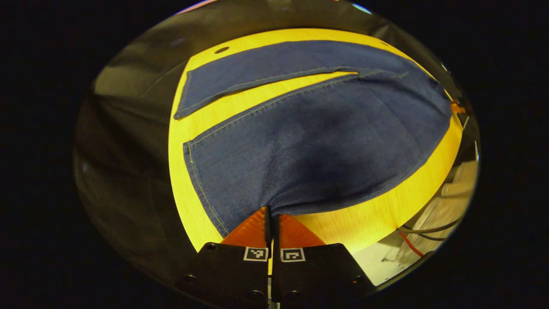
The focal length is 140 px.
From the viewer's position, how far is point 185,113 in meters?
0.201

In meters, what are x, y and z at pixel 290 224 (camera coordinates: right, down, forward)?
(0.013, 0.063, 0.100)

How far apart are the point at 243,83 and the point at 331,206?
245 millimetres

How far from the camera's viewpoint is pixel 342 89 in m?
0.174

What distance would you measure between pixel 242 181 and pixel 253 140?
53 mm

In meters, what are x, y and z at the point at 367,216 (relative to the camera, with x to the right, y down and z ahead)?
(0.107, 0.077, 0.117)

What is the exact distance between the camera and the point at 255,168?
0.146m

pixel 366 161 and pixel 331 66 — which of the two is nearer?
pixel 366 161

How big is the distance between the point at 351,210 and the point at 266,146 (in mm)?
124

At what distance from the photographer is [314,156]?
0.142 meters

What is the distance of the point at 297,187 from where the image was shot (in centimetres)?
13.4

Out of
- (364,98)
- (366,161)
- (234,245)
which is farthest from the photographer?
(364,98)

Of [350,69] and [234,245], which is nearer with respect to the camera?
[234,245]

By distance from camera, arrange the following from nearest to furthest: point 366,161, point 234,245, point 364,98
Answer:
point 234,245
point 366,161
point 364,98

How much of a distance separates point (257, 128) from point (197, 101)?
0.502 feet

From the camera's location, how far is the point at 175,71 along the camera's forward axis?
0.299 meters

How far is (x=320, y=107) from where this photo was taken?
0.526 ft

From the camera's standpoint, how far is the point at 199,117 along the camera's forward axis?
0.635 feet

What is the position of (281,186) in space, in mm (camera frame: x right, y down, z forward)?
(8, 34, 136)

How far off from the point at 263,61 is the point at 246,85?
93 millimetres

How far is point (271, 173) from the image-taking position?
0.142 metres

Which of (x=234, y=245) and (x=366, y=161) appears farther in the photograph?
(x=366, y=161)

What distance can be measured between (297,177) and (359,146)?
0.275 feet
